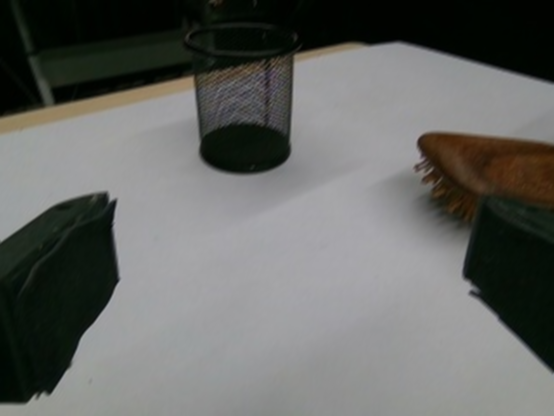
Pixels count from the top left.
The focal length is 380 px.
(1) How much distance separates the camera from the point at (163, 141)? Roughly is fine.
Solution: It's about 0.36 meters away.
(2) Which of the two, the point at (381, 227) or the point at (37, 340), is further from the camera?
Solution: The point at (381, 227) is more distant.
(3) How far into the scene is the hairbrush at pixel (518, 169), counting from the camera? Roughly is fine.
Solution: Roughly 0.24 meters from the viewpoint.
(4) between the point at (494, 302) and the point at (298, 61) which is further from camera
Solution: The point at (298, 61) is further away.
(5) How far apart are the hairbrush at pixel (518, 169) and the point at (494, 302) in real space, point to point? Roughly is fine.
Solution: My estimate is 0.20 meters.
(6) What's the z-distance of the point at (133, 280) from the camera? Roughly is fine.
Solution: Depth: 0.22 meters.
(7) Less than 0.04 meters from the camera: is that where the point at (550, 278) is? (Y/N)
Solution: N
